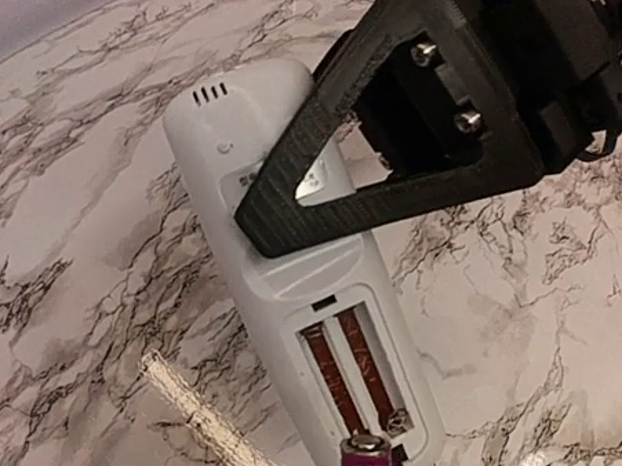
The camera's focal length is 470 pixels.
[request] Straight-line distance, the surface at (x=466, y=175) to the surface at (x=567, y=72)?
[reply] 1.5 inches
[request] What is the distance between the camera and the surface at (x=58, y=315)?
[reply] 10.9 inches
[request] Does the camera see the surface at (x=97, y=133) from a shorter distance than the surface at (x=567, y=72)?
[reply] no
